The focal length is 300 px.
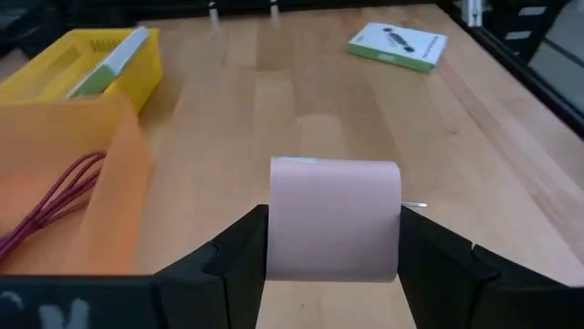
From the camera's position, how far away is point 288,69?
39.4cm

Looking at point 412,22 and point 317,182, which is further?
point 412,22

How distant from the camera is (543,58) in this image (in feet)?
6.550

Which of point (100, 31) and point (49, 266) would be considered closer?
point (49, 266)

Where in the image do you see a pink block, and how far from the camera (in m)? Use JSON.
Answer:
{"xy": [333, 219], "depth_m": 0.092}

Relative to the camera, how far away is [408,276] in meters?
0.089

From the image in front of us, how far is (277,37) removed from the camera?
0.464m

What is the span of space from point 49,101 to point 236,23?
33.6 cm

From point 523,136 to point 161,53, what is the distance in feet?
1.553

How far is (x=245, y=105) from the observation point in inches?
13.49

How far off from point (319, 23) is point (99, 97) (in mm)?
370

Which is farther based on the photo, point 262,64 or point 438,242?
point 262,64

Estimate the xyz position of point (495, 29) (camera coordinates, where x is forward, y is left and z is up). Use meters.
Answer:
(0.572, -0.392, 0.269)

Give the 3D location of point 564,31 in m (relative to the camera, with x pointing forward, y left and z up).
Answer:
(2.254, -2.072, 1.044)

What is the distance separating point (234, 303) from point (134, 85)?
1.030 ft

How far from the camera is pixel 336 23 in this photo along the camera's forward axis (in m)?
0.494

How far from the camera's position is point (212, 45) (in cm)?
45.0

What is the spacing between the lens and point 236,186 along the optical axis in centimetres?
26.0
